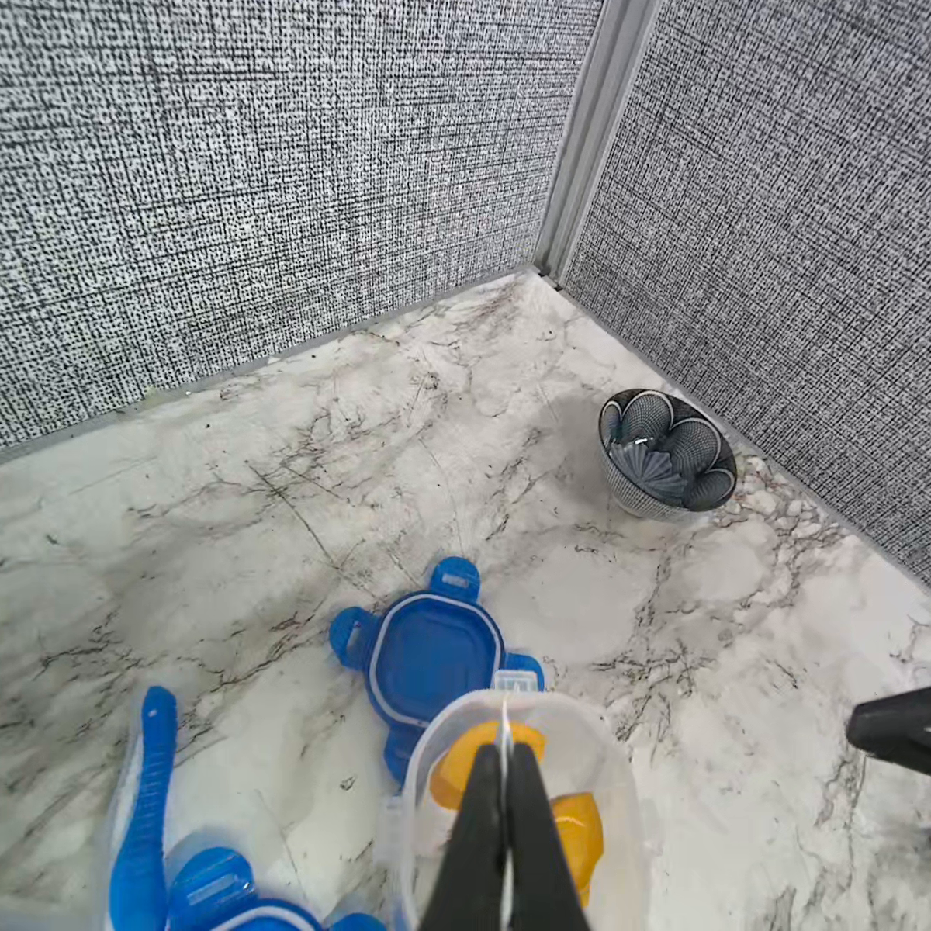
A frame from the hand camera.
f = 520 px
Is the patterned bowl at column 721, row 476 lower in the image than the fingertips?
no
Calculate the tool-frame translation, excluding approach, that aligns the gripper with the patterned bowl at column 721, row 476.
7.0 inches to the right, 3.8 inches down
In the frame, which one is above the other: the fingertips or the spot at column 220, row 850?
the fingertips
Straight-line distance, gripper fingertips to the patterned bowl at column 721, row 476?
roughly 14.1 inches
